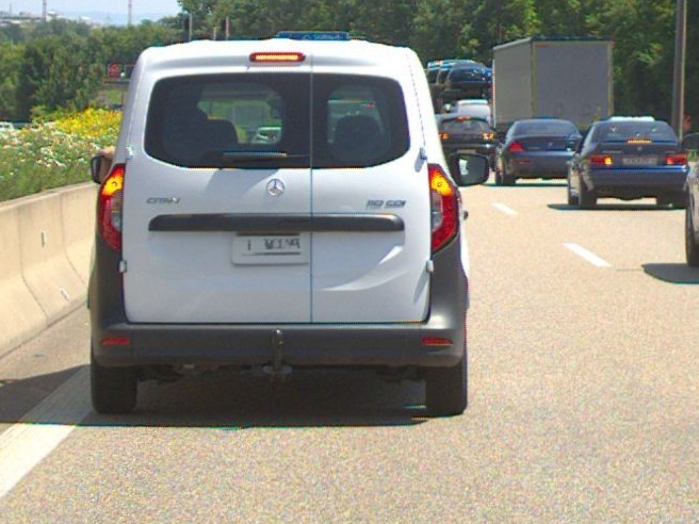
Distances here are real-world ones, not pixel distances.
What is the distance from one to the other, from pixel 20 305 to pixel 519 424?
5649 millimetres

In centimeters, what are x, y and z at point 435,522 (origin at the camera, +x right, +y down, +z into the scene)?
(30, 90, 1269)

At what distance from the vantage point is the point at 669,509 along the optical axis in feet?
43.5

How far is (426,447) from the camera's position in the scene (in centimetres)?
1536

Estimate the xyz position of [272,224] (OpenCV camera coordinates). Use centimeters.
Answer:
(-35, -17, 1627)

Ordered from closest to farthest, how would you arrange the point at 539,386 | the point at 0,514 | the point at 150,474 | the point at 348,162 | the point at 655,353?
the point at 0,514
the point at 150,474
the point at 348,162
the point at 539,386
the point at 655,353

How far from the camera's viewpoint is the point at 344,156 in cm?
1625

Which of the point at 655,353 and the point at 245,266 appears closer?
the point at 245,266

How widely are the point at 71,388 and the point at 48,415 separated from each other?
1.36 meters

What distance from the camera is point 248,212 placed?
1620 centimetres

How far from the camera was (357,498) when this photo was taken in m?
13.5

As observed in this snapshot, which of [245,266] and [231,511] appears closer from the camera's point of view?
[231,511]

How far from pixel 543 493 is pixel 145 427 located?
3.03 metres

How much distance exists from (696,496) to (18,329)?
25.9ft

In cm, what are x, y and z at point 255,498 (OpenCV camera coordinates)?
(-35, 87, 1345)

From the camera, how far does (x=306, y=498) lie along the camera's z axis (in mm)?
13495

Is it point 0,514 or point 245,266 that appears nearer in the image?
point 0,514

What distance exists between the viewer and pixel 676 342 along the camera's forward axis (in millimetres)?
21824

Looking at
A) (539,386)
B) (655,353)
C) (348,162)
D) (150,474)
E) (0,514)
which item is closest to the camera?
(0,514)

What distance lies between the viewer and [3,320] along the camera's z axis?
20.7 metres

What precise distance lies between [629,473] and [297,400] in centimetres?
362

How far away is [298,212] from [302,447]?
1.28 metres

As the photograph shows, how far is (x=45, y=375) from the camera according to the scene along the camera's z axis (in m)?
19.0
